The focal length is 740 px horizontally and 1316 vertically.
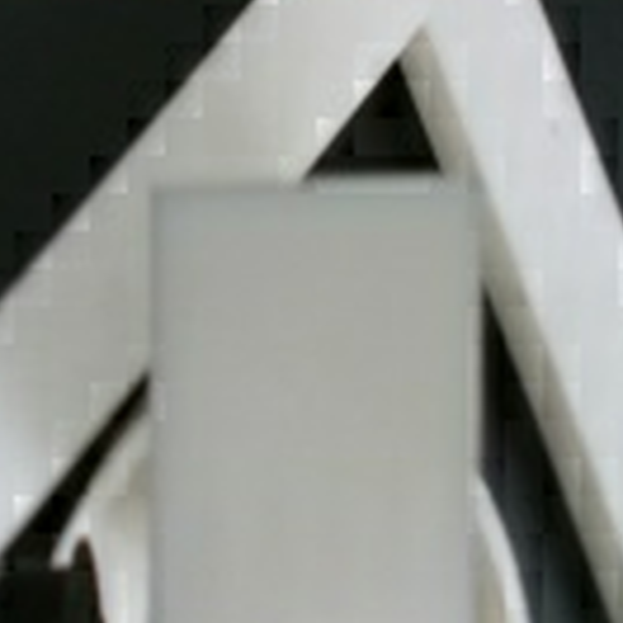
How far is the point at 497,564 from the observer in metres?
0.15

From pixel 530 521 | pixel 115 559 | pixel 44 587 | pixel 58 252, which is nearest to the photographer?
pixel 44 587

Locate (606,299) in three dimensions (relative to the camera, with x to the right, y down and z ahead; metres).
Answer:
(0.059, -0.001, 0.145)

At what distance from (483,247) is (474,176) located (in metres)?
0.02

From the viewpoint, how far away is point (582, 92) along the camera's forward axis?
6.83 inches

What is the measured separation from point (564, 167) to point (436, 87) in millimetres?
27

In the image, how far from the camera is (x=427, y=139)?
16.9cm

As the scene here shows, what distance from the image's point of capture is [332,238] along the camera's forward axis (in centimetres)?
9.6

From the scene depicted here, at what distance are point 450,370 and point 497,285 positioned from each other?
0.226ft

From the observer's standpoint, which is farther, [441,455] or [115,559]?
[115,559]

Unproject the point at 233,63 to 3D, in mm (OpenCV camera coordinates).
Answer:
(-14, -26, 136)

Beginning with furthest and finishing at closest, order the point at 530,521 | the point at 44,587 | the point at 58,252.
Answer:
the point at 530,521 → the point at 58,252 → the point at 44,587

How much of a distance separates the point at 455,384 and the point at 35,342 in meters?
0.08

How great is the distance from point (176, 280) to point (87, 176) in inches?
3.03

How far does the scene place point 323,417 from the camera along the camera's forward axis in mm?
97

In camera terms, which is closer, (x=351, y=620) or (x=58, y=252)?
(x=351, y=620)

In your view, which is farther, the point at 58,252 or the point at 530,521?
the point at 530,521

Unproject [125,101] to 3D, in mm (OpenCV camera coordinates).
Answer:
(-41, -26, 164)

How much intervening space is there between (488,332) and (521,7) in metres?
0.05

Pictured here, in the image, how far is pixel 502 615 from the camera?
0.16 metres

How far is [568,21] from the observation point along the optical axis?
0.564 feet

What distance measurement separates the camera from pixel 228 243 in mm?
96

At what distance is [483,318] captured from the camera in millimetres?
174
